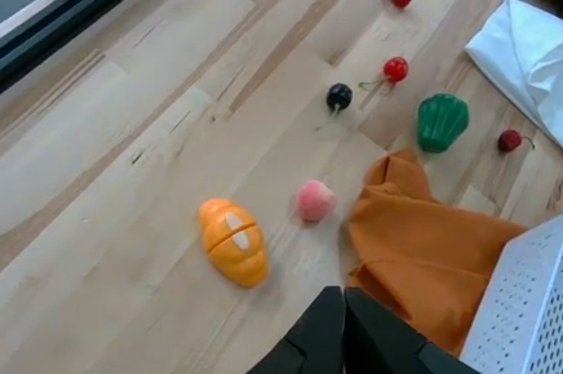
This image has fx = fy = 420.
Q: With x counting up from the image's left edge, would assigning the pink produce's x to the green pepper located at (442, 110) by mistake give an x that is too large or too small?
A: too small
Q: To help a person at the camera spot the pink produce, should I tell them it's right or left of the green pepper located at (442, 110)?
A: left
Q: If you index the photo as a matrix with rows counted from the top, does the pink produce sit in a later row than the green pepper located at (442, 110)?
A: yes
